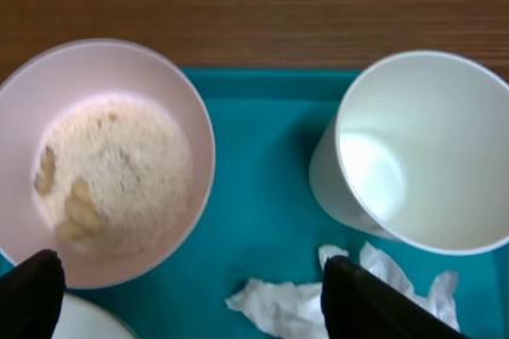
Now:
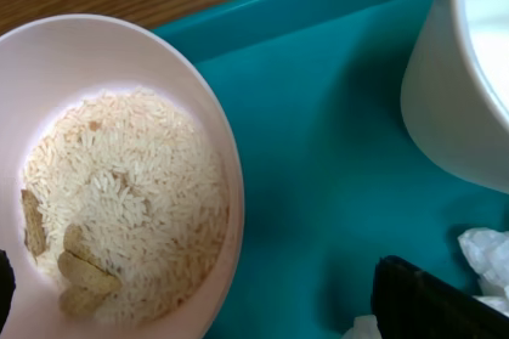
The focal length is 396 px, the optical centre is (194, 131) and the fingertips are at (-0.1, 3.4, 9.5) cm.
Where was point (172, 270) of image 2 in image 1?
[142, 227]
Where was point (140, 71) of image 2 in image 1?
[158, 92]
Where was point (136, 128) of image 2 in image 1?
[142, 128]
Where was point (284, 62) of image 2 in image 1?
[249, 117]
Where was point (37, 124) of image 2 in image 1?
[69, 105]
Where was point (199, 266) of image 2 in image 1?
[161, 229]
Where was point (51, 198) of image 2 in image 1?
[67, 158]
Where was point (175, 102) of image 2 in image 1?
[173, 119]
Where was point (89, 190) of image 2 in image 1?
[100, 159]
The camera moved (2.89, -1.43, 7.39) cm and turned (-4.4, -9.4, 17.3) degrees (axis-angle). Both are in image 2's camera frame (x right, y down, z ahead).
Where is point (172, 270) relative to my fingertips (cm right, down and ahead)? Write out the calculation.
In image 1: (142, 227)
Lens distortion: small
Corrected for the turn = (142, 227) rotated by (4.4, 9.4, -17.3) degrees = (232, 197)
Parallax in y = 197 − 270 = -73 px
Pixels from centre = 197 − 131 = 66 px
Depth = (focal length × move down − pixels from centre × move ahead) ÷ parallax = (396 × (-1.43) − 66 × 7.39) ÷ (-73) = (-566.28 − 487.74) ÷ (-73) = -1054.02 ÷ (-73) = 14.4 cm
Right of the camera = (x − centre x) × depth ÷ focal length = (172 − 194) × 14.4 ÷ 396 = -0.8 cm
Down from the camera = (y − centre y) × depth ÷ focal length = (270 − 131) × 14.4 ÷ 396 = 5.1 cm
From the fingertips = (right, down, depth) − fingertips = (-0.8, 5.1, 14.4) − (-0.1, 3.4, 9.5) = (-0.7, 1.7, 4.9) cm
Is that point where the fingertips would close? no
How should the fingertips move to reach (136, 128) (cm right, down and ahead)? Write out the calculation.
In image 1: (142, 128)
Lens distortion: small
Corrected for the turn = (142, 128) rotated by (4.4, 9.4, -17.3) degrees = (203, 104)
Parallax in x = 203 − 136 = 67 px
Pixels from centre = 203 − 194 = 9 px
Depth = (focal length × move right − pixels from centre × move ahead) ÷ parallax = (396 × 2.89 − 9 × 7.39) ÷ 67 = (1144.44 − 66.51) ÷ 67 = 1077.93 ÷ 67 = 16.1 cm
Right of the camera = (x − centre x) × depth ÷ focal length = (136 − 194) × 16.1 ÷ 396 = -2.4 cm
Down from the camera = (y − centre y) × depth ÷ focal length = (128 − 131) × 16.1 ÷ 396 = -0.1 cm
From the fingertips = (right, down, depth) − fingertips = (-2.4, -0.1, 16.1) − (-0.1, 3.4, 9.5) = (-2.3, -3.5, 6.6) cm
Is that point where the fingertips would close? no
